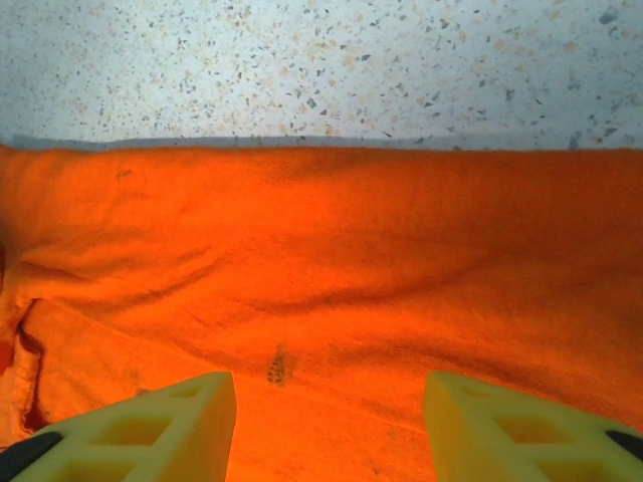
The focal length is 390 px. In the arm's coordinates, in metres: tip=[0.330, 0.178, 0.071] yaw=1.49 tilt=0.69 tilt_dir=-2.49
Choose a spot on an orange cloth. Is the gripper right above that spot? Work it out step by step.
Orange cloth: at (327, 275)
Where the gripper would land: (406, 343)
Error right in the picture ≈ -0.032 m
Error up in the picture ≈ 0.024 m
Picture right, in the arm's axes = (cos(yaw), sin(yaw)) = (cos(1.49), sin(1.49)) = (0.081, 0.997)
Picture up, in the arm's axes = (-sin(yaw), cos(yaw)) = (-0.997, 0.081)
Move = error right × picture right + error up × picture up = -0.032 × (0.081, 0.997) + 0.024 × (-0.997, 0.081) = (-0.027, -0.030) m
Goal = tip + move = (0.330, 0.178) + (-0.027, -0.030) = (0.303, 0.148) m
Length of the move = √((-0.027)² + (-0.030)²) = 0.040 m
Lined up (within 0.02 m)? 0.040 ≥ 0.02, so no
